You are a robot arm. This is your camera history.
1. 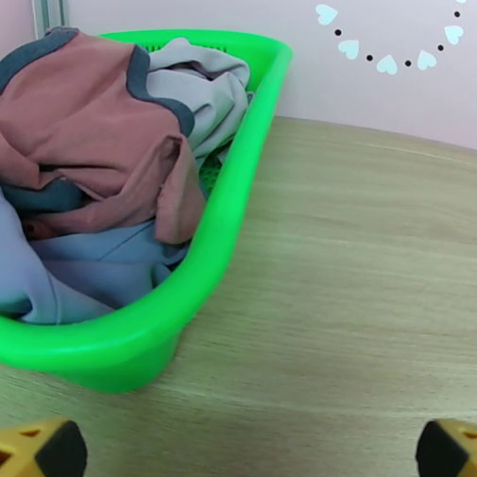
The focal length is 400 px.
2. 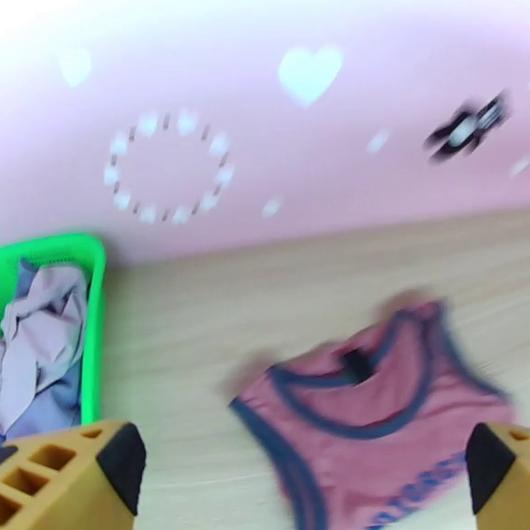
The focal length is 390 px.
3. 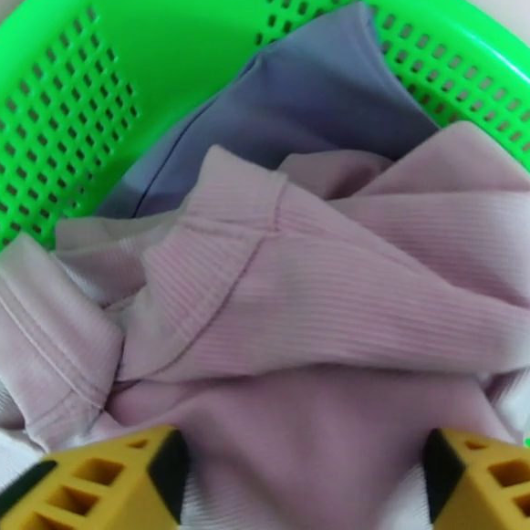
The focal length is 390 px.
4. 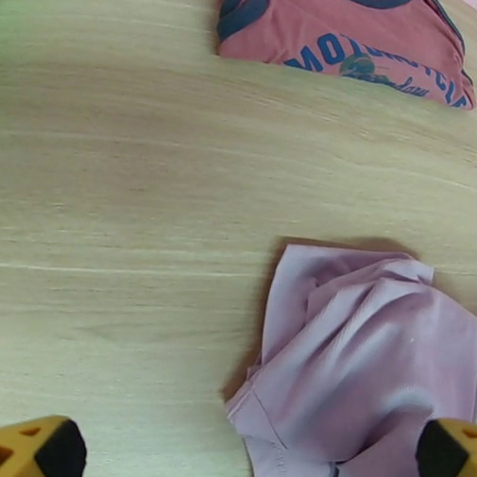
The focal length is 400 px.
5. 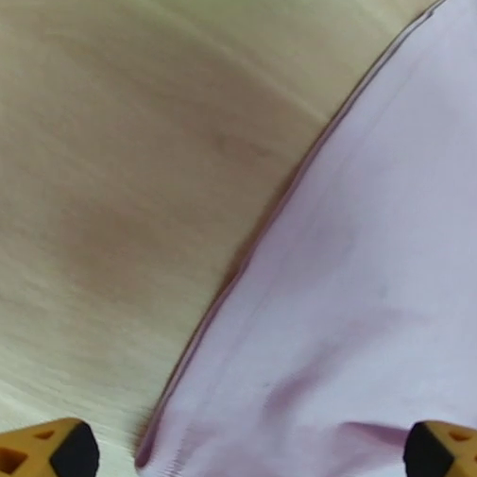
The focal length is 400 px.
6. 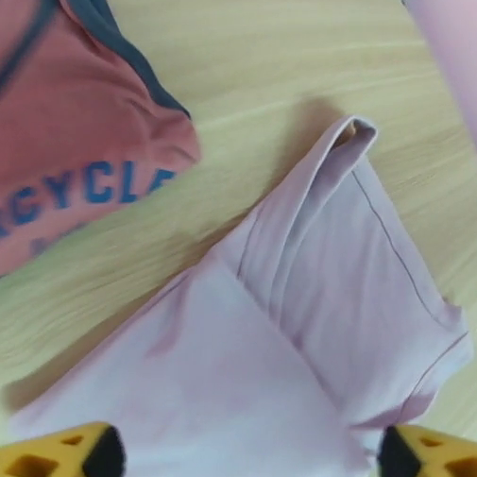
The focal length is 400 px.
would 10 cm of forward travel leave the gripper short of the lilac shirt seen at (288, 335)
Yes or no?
Yes
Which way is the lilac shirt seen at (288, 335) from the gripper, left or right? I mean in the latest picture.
Right!
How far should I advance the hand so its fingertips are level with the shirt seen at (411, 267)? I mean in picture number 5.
About 12.3 cm, forward only.
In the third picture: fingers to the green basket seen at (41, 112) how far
Looks like 13.6 cm.
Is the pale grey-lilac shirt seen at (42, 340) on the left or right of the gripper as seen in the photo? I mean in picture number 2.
Left, as far as I can tell.
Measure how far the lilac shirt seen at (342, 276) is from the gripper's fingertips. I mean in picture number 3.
About 4.6 cm straight-line.
